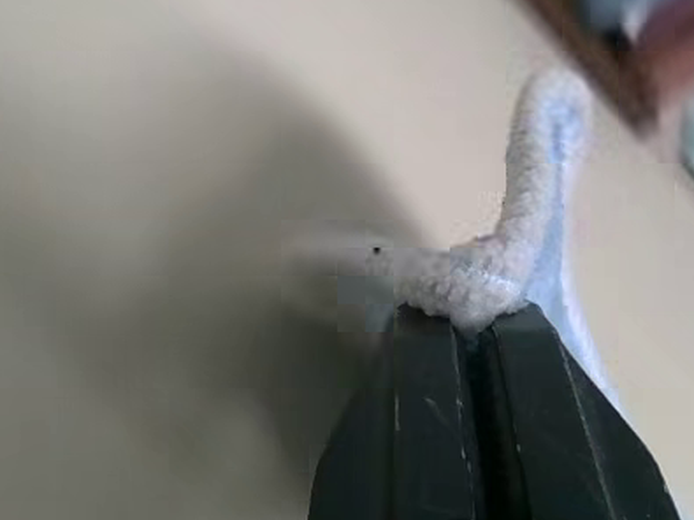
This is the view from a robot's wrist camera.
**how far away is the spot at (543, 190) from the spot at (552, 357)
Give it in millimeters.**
32 mm.

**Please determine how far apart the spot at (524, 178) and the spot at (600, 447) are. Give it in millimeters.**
45 mm.

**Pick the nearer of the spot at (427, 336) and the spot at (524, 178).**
The spot at (427, 336).

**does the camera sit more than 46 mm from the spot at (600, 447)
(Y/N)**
Y.

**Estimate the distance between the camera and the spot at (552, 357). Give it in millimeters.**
71 mm.

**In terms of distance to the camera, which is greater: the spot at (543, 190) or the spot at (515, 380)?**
The spot at (543, 190).

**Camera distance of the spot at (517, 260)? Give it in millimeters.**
86 mm.

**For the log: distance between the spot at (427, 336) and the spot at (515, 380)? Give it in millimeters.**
11 mm.

